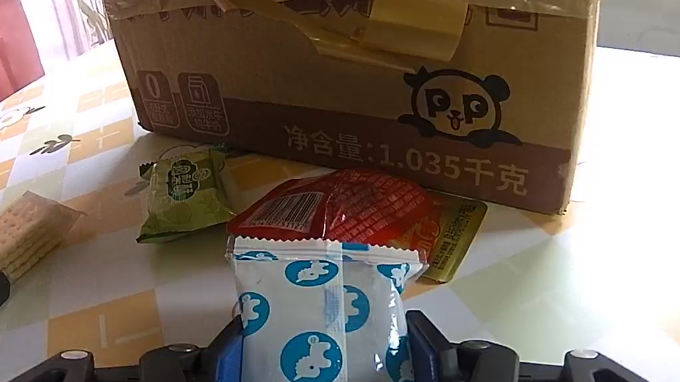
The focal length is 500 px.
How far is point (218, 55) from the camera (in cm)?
26.0
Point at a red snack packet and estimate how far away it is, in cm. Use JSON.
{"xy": [350, 208], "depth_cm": 21.1}
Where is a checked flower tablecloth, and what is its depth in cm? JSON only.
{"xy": [660, 297], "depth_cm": 16.3}
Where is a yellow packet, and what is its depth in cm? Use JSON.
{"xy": [455, 244], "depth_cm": 20.8}
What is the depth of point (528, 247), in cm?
20.0
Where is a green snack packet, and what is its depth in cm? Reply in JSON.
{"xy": [188, 191], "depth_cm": 24.2}
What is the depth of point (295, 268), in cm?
12.9
